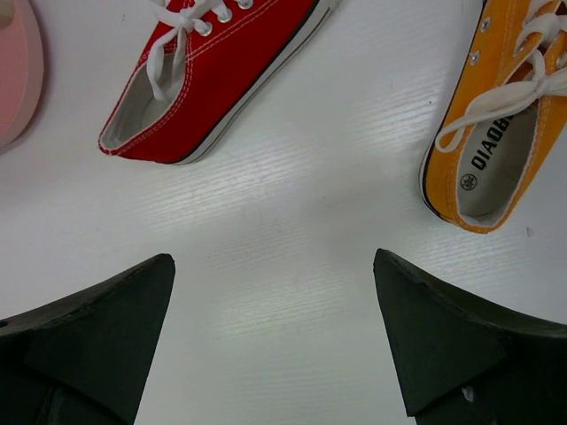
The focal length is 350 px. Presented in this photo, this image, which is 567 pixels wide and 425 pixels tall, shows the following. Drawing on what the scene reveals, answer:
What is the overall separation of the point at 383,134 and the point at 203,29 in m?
0.145

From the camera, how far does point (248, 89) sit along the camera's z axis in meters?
0.257

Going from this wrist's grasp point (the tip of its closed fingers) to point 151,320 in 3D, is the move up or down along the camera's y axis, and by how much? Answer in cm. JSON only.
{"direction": "down", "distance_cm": 1.8}

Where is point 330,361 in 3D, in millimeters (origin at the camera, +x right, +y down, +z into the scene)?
(39, 128, 303)

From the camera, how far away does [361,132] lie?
0.267 metres

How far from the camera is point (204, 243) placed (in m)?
0.312

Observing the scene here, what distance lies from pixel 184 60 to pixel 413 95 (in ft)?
0.535

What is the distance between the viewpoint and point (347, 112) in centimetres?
26.7

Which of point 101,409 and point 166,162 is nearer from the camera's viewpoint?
point 101,409

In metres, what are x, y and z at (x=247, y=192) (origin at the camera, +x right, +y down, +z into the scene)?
(-0.032, -0.019, 0.295)

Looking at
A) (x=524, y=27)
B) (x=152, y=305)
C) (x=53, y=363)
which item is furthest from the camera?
(x=524, y=27)

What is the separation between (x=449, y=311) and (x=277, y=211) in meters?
0.215

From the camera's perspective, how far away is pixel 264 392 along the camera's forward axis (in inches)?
12.71

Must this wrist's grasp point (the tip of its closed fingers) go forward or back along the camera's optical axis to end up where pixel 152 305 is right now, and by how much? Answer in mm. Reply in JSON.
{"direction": "back", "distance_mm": 24}

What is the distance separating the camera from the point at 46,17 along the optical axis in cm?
31.0

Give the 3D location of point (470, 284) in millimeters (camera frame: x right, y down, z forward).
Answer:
(143, 53, 267)

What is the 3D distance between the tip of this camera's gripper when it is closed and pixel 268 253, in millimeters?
151

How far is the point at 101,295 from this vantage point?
0.316ft

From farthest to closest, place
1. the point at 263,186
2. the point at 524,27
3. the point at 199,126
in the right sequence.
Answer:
the point at 263,186 > the point at 199,126 > the point at 524,27

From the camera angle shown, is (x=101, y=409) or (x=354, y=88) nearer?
(x=101, y=409)

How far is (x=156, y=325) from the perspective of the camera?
130 mm

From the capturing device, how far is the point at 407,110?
25.7cm

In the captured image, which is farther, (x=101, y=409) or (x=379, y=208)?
(x=379, y=208)

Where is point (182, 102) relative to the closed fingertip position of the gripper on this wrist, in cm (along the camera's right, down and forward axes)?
(-6.4, -9.5, 8.4)

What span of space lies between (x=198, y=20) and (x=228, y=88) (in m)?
0.045

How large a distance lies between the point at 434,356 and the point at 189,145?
0.225 meters

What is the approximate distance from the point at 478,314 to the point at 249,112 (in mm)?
241
